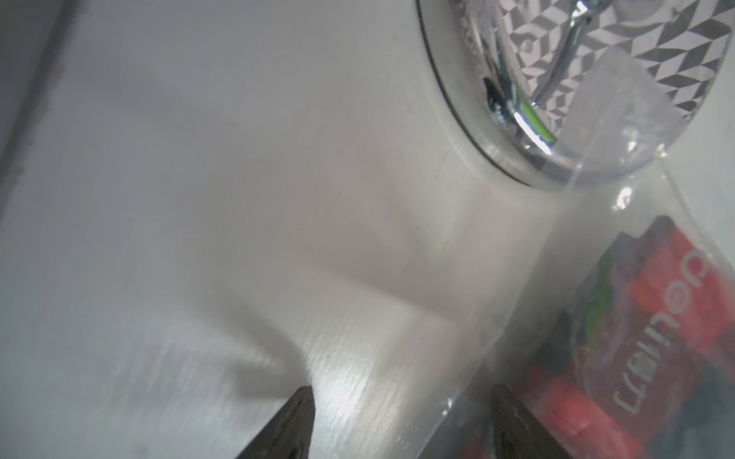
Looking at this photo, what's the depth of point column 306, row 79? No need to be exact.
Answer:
About 9 centimetres.
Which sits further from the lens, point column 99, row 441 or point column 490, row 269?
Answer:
Point column 490, row 269.
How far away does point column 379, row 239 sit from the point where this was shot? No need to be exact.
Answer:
About 11 centimetres.
